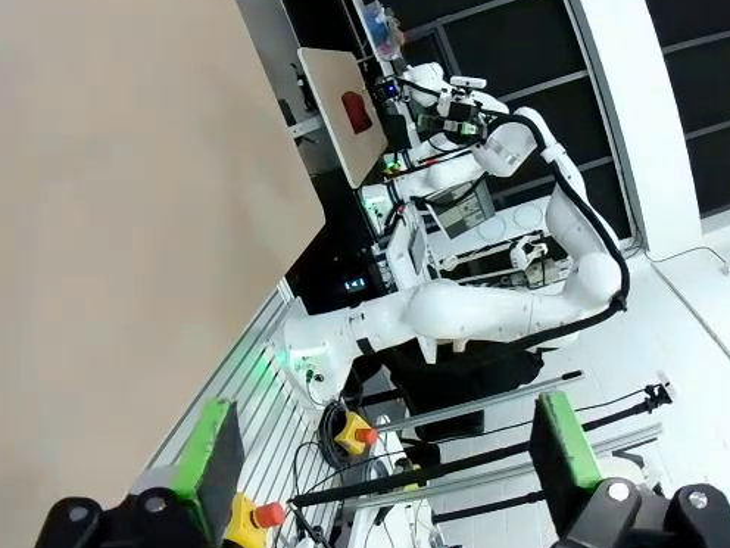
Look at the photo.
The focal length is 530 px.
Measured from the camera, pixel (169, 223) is 26 inches away.
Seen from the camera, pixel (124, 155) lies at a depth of 24 inches.
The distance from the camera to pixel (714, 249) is 172 inches.
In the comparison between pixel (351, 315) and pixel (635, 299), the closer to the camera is pixel (351, 315).
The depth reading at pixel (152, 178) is 25 inches.
